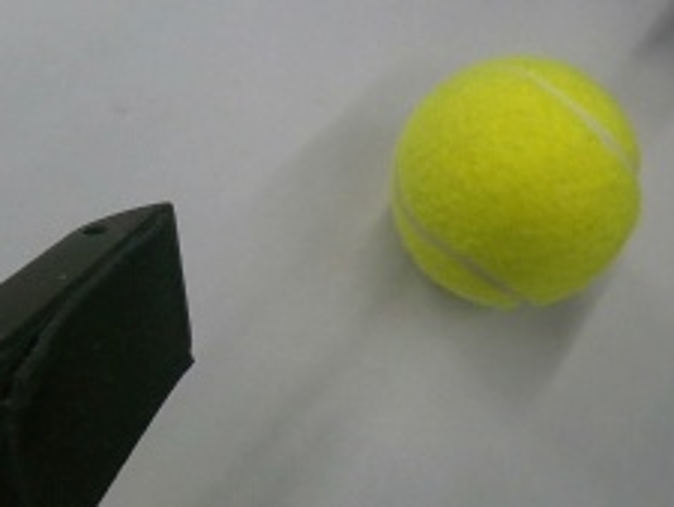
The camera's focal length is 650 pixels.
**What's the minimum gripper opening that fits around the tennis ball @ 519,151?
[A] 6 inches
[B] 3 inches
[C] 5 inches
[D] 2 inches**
[D] 2 inches

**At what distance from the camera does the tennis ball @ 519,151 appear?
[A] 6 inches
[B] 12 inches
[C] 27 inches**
[A] 6 inches

